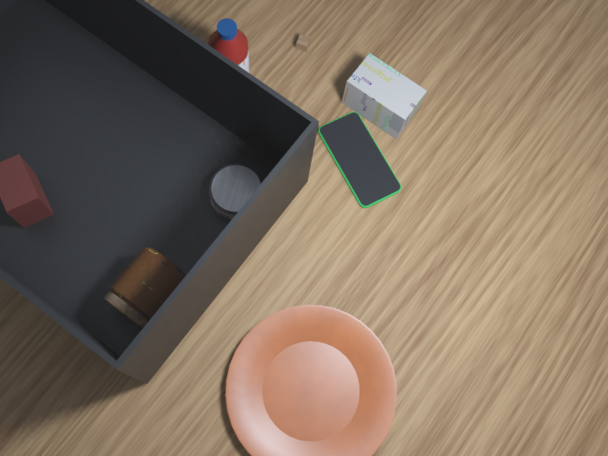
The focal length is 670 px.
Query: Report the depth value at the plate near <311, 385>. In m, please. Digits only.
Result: 0.995
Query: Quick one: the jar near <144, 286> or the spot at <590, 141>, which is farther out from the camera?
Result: spot at <590, 141>
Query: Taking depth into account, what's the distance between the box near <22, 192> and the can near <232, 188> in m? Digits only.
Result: 0.306
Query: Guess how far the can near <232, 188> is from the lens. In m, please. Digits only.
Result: 1.042
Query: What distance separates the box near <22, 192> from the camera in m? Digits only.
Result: 0.973
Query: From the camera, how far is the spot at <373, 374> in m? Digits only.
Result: 0.998
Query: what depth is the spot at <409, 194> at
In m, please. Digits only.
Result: 1.099
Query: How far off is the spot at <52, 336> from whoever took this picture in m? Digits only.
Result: 0.996
